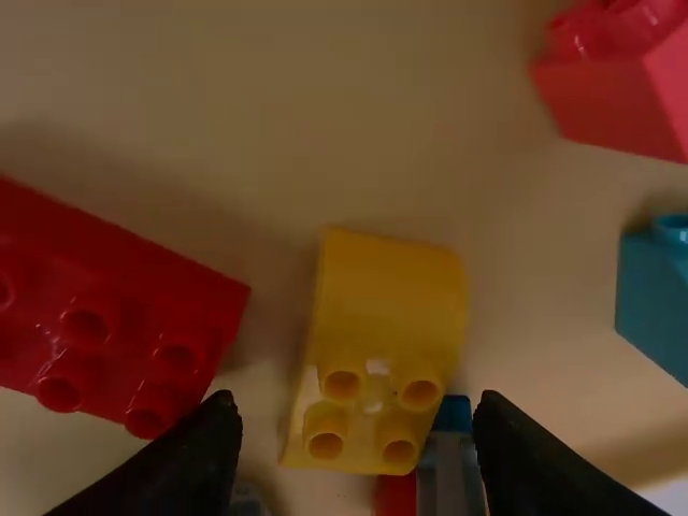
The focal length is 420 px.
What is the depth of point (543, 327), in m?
0.112
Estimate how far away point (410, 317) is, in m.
0.084
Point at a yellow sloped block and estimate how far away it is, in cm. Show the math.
Pixel: (392, 306)
Edges: (305, 345), (453, 372)
Size in pixels = sqrt((453 - 305)**2 + (372 - 345)**2) = 150 px
Physical size ~ 3.1 cm
Distance from the camera = focal length * physical size / size in pixels = 420 * 3.1 / 150 = 8.7 cm
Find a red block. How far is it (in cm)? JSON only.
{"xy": [106, 321], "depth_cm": 7.5}
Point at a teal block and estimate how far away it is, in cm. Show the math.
Pixel: (656, 296)
Edges: (651, 217), (651, 359)
Size in pixels = 359 - 217 = 142 px
Physical size ~ 3.5 cm
Distance from the camera = focal length * physical size / size in pixels = 420 * 3.5 / 142 = 10.4 cm
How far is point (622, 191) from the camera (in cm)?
9.9
